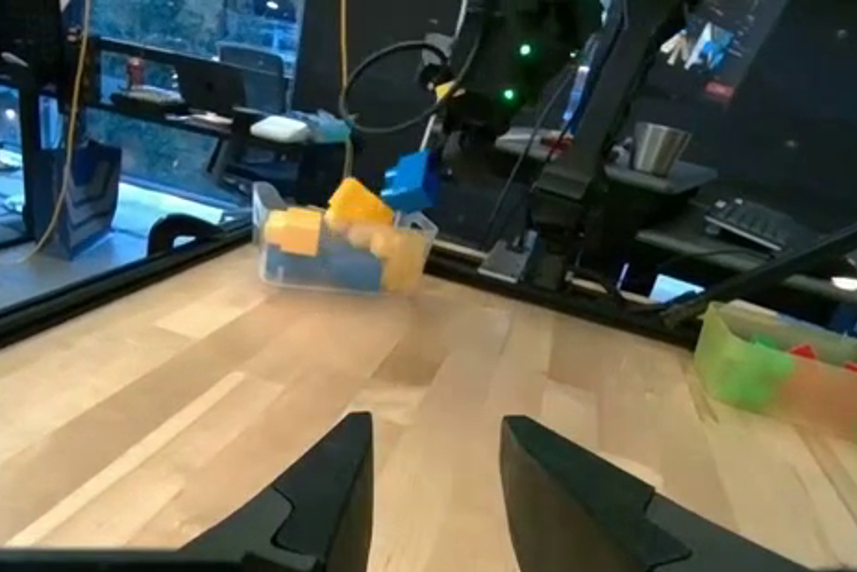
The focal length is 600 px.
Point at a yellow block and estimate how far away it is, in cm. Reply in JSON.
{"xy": [295, 223], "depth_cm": 61.4}
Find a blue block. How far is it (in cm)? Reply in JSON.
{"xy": [409, 182], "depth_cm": 62.1}
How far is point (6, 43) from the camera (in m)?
2.129
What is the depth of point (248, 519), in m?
0.067
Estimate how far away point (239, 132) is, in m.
2.089
